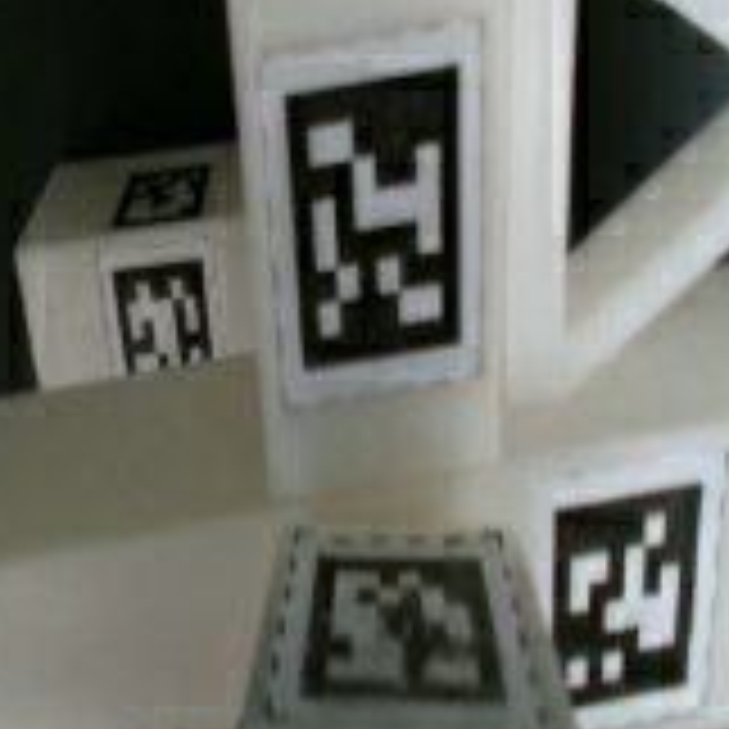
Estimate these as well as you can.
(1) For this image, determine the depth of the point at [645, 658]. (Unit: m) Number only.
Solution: 0.110
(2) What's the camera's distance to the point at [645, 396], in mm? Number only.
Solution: 105
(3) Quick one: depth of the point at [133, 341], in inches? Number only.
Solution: 6.3
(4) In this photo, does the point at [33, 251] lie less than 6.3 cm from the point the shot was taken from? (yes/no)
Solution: No
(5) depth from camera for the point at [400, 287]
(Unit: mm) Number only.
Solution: 93
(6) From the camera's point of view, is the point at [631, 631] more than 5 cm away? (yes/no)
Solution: Yes
